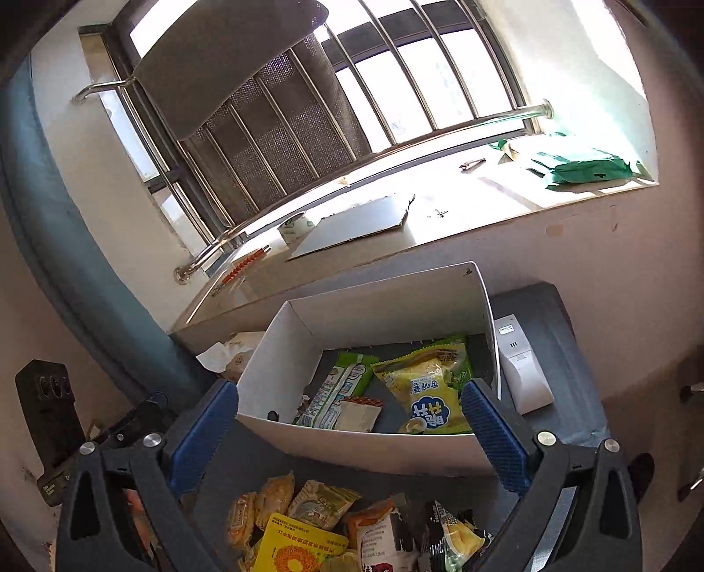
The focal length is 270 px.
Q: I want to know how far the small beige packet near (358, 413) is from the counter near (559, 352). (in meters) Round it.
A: 0.27 m
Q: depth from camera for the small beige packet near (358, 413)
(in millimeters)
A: 330 mm
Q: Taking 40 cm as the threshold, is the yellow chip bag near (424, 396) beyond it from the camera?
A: no
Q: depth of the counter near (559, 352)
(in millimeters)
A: 256 mm
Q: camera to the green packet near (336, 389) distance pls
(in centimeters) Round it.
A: 38 cm
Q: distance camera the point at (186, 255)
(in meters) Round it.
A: 0.83 m
